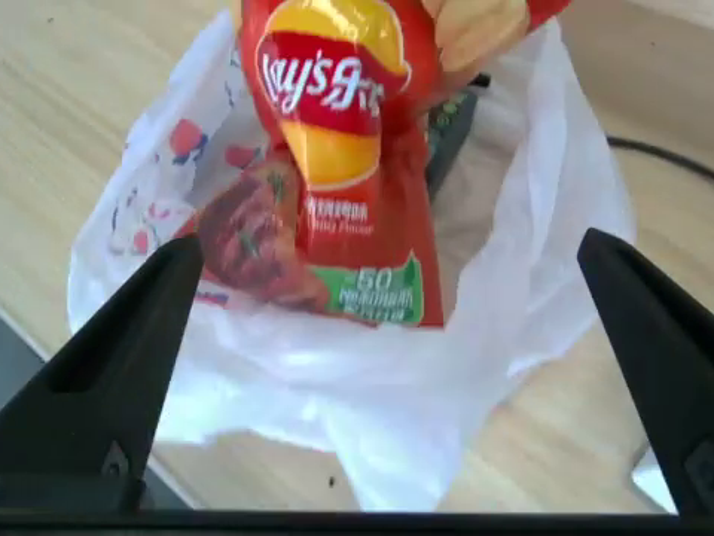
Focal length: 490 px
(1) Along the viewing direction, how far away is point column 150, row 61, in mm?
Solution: Looks like 400 mm.
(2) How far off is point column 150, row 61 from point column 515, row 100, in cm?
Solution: About 29.6 cm, straight-line.
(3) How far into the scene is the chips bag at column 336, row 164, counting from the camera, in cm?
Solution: The chips bag at column 336, row 164 sits about 16.7 cm away.
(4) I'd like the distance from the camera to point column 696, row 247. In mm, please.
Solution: Close to 331 mm.
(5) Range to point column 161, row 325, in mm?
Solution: That's 96 mm.
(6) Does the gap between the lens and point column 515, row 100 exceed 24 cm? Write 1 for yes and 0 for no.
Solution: 1
